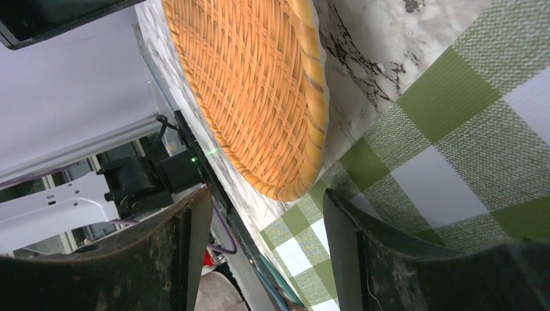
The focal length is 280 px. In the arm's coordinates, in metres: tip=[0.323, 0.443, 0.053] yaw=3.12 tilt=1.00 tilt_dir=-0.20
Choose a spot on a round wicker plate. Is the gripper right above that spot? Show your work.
Round wicker plate: pixel (251, 53)
Going straight down, the gripper lands at: (285, 183)
Error right in the picture: about -0.048 m
Error up in the picture: about 0.054 m
Picture right, in the arm's axes = (cos(yaw), sin(yaw)) = (cos(3.12), sin(3.12)) = (-1.000, 0.022)
Picture up, in the arm's axes = (-sin(yaw), cos(yaw)) = (-0.022, -1.000)
Move = error right * picture right + error up * picture up = -0.048 * (-1.000, 0.022) + 0.054 * (-0.022, -1.000) = (0.047, -0.055) m
Goal = tip + move = (0.323, 0.443) + (0.047, -0.055) = (0.370, 0.388) m
Length of the move = sqrt(0.047^2 + (-0.055)^2) = 0.072 m
Lined up (within 0.02 m)? 0.072 >= 0.02, so no
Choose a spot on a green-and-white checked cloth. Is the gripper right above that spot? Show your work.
Green-and-white checked cloth: pixel (443, 172)
Going straight down, the gripper lands at: (285, 183)
Error right in the picture: about 0.062 m
Error up in the picture: about 0.049 m
Picture right, in the arm's axes = (cos(yaw), sin(yaw)) = (cos(3.12), sin(3.12)) = (-1.000, 0.022)
Picture up, in the arm's axes = (-sin(yaw), cos(yaw)) = (-0.022, -1.000)
Move = error right * picture right + error up * picture up = 0.062 * (-1.000, 0.022) + 0.049 * (-0.022, -1.000) = (-0.063, -0.048) m
Goal = tip + move = (0.323, 0.443) + (-0.063, -0.048) = (0.260, 0.395) m
Length of the move = sqrt((-0.063)^2 + (-0.048)^2) = 0.079 m
Lined up (within 0.02 m)? 0.079 >= 0.02, so no
